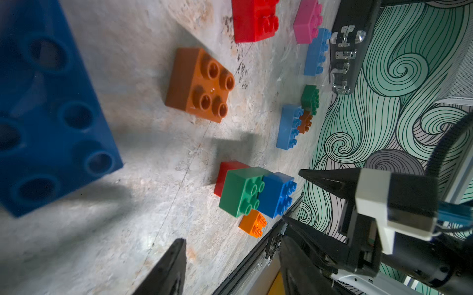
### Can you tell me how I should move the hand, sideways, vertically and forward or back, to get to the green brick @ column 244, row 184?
Right by 1 cm, up by 1 cm, forward by 4 cm

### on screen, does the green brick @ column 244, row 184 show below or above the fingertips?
Above

